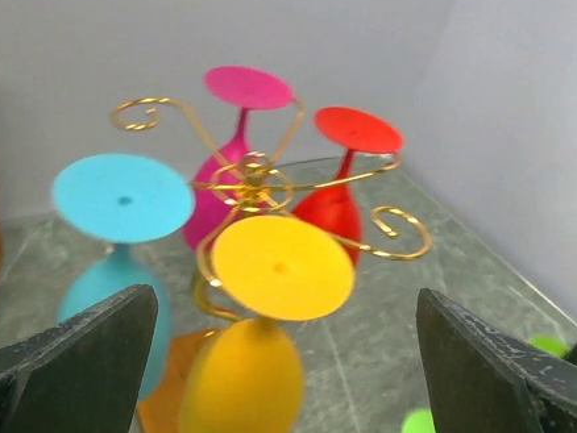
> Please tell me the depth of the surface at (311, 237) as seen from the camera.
28.9 cm
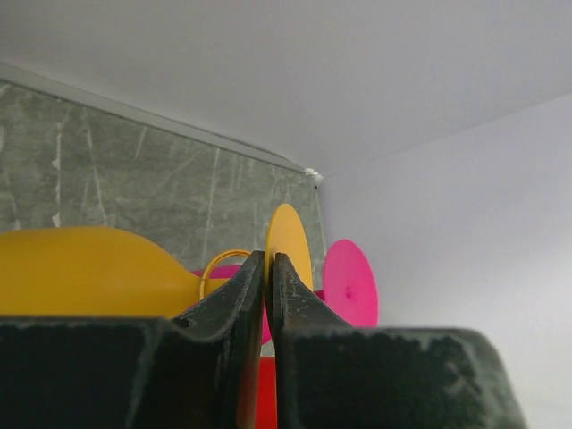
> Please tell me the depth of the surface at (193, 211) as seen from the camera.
58.5 cm
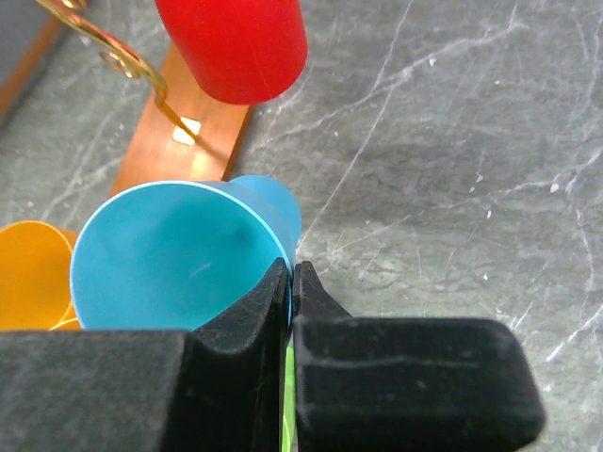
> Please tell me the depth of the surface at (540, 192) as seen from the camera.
39.2 cm
